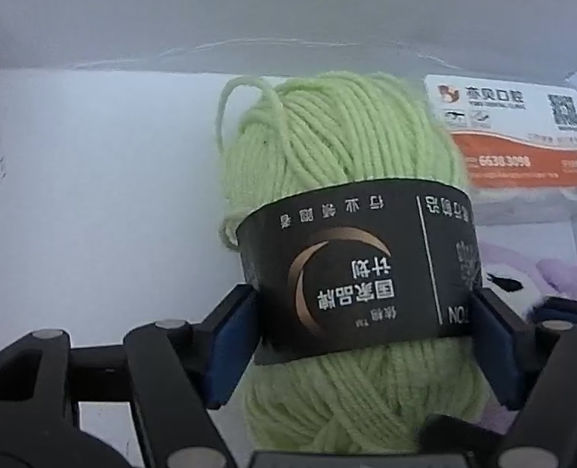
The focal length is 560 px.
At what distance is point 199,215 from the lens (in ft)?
0.672

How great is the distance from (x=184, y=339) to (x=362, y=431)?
5.2 centimetres

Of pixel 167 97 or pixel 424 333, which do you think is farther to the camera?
pixel 167 97

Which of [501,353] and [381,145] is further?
[381,145]

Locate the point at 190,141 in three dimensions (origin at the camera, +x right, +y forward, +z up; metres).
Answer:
(-0.038, 0.212, 0.035)

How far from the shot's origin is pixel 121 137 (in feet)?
0.677

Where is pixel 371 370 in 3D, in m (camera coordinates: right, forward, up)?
(0.019, 0.130, -0.032)

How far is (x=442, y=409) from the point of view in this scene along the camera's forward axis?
0.135 m

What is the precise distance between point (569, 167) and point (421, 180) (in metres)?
0.112

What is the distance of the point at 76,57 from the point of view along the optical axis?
0.661 feet

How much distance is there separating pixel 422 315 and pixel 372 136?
0.047 meters

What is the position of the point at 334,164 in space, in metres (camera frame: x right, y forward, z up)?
(0.011, 0.141, 0.017)

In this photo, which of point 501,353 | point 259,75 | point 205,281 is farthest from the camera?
point 259,75

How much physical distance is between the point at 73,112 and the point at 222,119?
0.059 metres

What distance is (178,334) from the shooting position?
0.107 meters

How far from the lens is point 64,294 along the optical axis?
0.186 metres

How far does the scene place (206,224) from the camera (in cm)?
20.5

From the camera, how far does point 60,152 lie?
200mm

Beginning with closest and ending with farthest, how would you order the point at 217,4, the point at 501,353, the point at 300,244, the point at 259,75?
the point at 501,353, the point at 300,244, the point at 217,4, the point at 259,75

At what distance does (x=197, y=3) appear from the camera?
177 mm

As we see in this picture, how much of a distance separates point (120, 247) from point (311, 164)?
0.288 ft

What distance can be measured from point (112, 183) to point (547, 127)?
0.566ft
